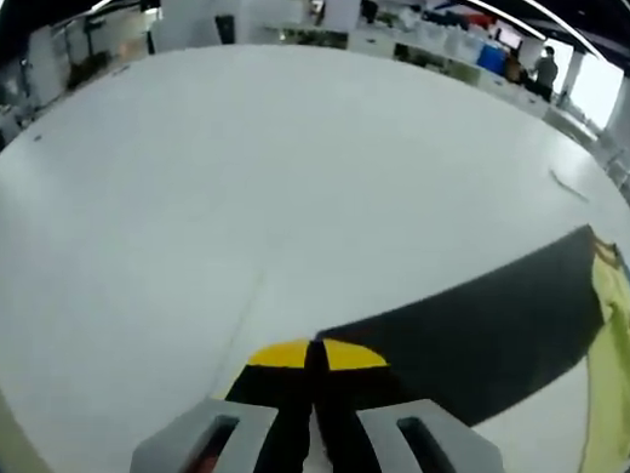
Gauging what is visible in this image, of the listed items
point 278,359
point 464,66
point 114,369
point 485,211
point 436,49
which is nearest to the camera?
point 278,359

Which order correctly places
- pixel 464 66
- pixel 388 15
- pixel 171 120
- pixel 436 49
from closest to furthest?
pixel 171 120 → pixel 436 49 → pixel 464 66 → pixel 388 15

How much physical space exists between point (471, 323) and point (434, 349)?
3.4 centimetres

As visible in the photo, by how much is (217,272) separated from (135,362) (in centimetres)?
8.9

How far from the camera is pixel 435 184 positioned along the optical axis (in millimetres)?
259

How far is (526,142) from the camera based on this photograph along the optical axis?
1.393 ft

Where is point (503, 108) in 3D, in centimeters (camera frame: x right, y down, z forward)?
(61.4, -41.1, 59.1)

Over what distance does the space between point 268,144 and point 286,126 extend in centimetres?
5.3

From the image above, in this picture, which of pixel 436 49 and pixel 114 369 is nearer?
pixel 114 369

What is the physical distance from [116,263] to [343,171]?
9.10 inches

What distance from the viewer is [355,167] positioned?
264 mm

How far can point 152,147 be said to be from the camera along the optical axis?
276 millimetres

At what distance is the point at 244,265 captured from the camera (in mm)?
178

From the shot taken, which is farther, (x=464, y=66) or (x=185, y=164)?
(x=464, y=66)

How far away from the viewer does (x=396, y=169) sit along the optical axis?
269 mm

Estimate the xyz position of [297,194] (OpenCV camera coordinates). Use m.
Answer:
(-0.016, -0.038, 0.229)

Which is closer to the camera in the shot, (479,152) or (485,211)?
(485,211)

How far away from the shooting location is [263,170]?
250 millimetres

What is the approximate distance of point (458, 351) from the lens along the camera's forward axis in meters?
0.124

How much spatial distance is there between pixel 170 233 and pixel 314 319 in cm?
13.6

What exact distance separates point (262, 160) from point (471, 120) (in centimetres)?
45.4

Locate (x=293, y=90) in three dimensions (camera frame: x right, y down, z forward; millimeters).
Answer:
(-39, -265, 414)

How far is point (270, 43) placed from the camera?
6.585 ft
